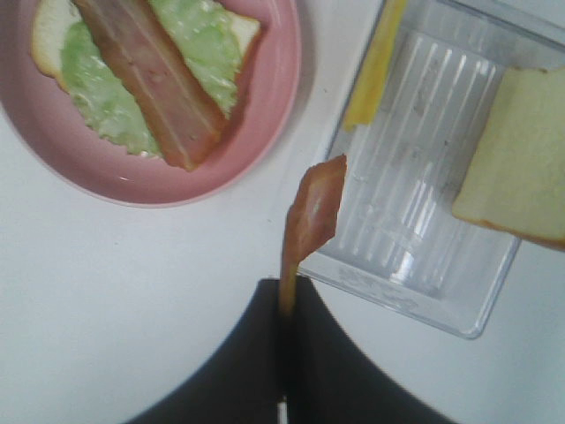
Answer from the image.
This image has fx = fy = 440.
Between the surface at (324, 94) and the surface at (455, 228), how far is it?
13.6 centimetres

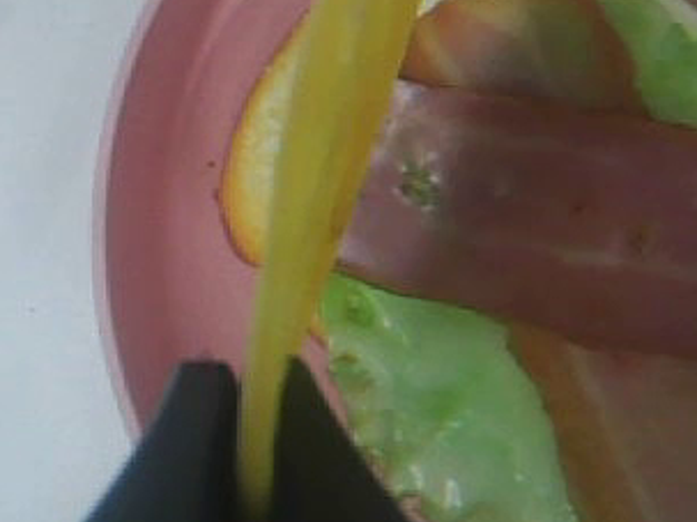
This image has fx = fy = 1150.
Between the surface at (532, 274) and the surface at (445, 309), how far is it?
1.8 centimetres

